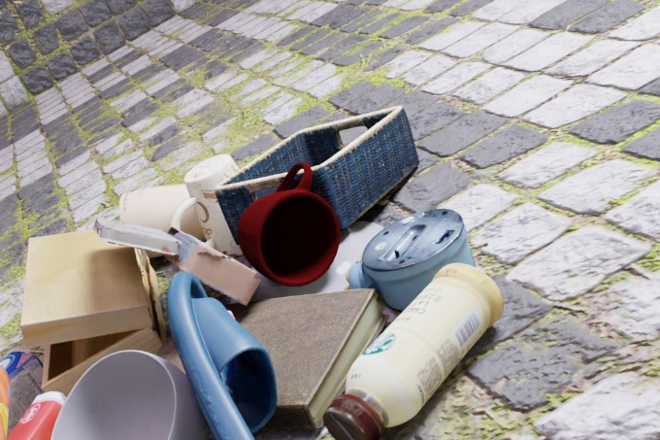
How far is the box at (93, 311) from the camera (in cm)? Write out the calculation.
Opposite edges: (67, 233), (67, 393)
True size ≈ 17.1 cm
Apparent size = 393 - 233 = 160 px
Focal length ≈ 890 px
Depth = focal length · true size / apparent size = 890 · 17.1 / 160 = 95.1 cm
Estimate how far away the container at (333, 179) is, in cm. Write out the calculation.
Opposite edges: (218, 202), (417, 152)
True size ≈ 21.9 cm
Apparent size = √((417 - 218)² + (202 - 152)²) = 205 px
Depth = focal length · true size / apparent size = 890 · 21.9 / 205 = 95.1 cm
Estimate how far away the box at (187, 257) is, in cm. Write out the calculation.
Opposite edges: (96, 220), (253, 294)
True size ≈ 16.9 cm
Apparent size = √((253 - 96)² + (294 - 220)²) = 174 px
Depth = focal length · true size / apparent size = 890 · 16.9 / 174 = 86.4 cm
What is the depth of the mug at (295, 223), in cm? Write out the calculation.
Opposite edges: (255, 269), (327, 201)
True size ≈ 9.3 cm
Apparent size = √((327 - 255)² + (269 - 201)²) = 99 px
Depth = focal length · true size / apparent size = 890 · 9.3 / 99 = 83.6 cm
